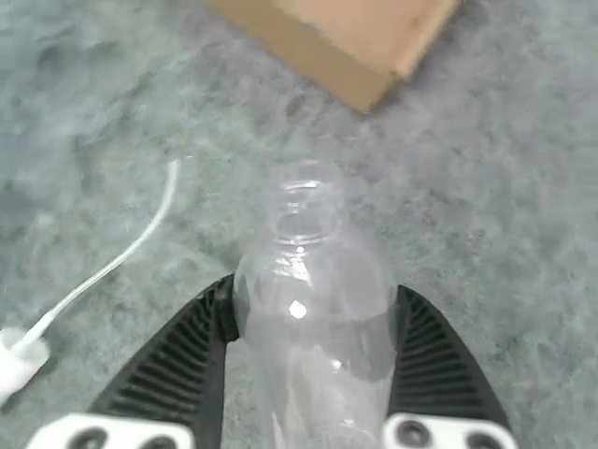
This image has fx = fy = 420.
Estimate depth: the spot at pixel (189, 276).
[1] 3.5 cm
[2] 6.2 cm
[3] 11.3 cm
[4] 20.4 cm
4
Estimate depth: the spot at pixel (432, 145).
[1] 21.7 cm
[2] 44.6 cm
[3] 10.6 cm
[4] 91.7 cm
1
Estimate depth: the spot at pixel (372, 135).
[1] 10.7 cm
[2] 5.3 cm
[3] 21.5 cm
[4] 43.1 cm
3
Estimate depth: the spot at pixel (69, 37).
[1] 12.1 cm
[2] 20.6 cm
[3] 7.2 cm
2
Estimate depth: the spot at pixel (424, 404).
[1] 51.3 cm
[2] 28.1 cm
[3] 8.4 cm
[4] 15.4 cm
3
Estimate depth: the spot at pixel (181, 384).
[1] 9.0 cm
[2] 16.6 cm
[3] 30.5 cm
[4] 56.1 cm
1
